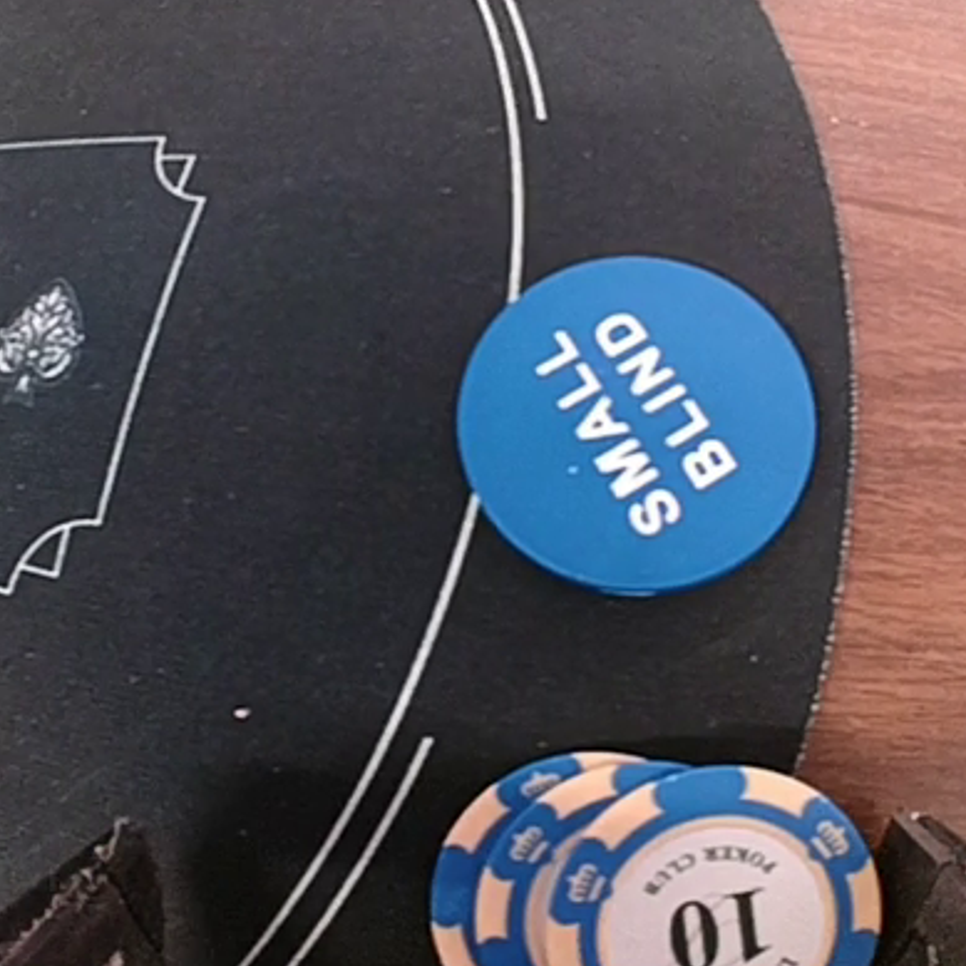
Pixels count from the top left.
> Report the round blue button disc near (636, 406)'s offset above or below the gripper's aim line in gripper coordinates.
46 millimeters up
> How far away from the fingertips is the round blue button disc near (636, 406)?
roughly 64 millimeters
